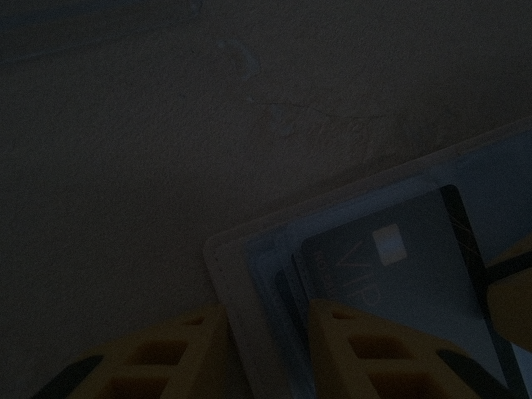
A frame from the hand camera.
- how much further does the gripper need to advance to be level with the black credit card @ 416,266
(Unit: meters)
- 0.019 m
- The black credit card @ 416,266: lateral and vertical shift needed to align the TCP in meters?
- 0.051 m right / 0.003 m up
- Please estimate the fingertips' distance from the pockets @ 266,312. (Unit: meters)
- 0.004 m
